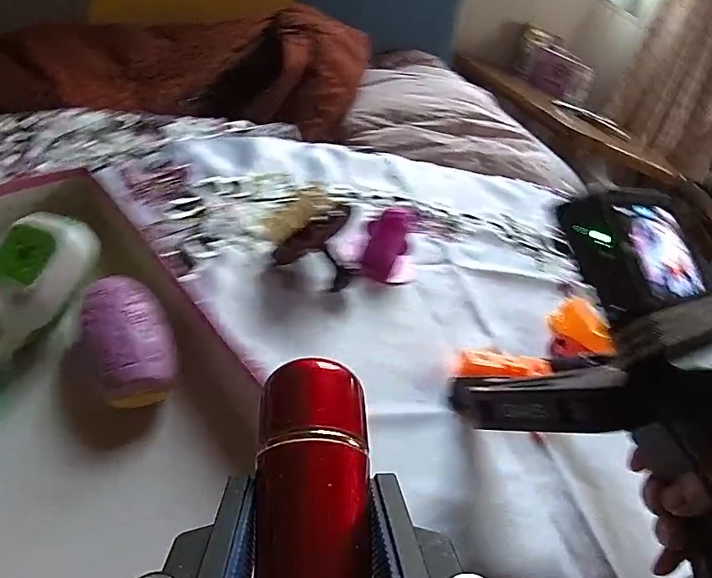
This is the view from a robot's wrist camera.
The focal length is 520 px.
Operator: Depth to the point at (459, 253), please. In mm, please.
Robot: 440 mm
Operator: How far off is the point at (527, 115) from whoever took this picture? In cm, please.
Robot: 111.6 cm
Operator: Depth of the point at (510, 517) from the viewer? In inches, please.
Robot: 9.4 in
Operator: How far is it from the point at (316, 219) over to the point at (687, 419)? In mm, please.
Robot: 225 mm
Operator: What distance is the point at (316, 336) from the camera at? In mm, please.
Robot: 299 mm
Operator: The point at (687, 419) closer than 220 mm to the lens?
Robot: yes
